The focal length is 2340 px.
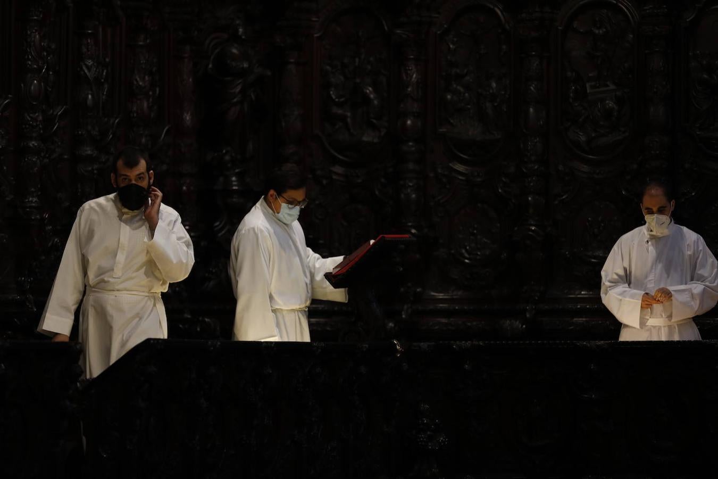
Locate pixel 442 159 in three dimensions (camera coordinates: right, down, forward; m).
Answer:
(0.69, -0.65, 19.16)

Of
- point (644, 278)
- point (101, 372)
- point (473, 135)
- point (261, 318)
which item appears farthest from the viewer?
point (473, 135)

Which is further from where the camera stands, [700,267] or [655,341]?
[700,267]

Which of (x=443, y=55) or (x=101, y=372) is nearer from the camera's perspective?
(x=101, y=372)

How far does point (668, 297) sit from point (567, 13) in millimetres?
4880

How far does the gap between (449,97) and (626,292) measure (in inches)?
173

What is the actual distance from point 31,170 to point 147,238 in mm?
5304

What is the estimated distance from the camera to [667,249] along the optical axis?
1555 cm

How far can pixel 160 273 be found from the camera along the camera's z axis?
12516 millimetres

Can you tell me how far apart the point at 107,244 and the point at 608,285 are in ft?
14.5

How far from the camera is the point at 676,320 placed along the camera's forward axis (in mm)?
14852

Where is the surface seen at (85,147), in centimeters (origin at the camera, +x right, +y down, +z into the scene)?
(-211, -71, 1797)

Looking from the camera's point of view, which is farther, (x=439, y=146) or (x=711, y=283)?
(x=439, y=146)

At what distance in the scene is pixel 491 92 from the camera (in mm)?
19141

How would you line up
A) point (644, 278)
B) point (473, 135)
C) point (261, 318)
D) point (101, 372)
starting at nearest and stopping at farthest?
point (101, 372) → point (261, 318) → point (644, 278) → point (473, 135)

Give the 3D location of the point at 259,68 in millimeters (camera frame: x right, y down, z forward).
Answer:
(-802, -1372, 18797)

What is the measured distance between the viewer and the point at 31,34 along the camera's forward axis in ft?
57.7

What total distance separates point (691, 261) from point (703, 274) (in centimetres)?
23

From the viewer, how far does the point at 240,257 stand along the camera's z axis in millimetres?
13477

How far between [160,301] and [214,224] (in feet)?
18.5

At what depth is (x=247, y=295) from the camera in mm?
13195

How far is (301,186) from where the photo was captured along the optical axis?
13891 millimetres

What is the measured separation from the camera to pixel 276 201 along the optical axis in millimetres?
13922
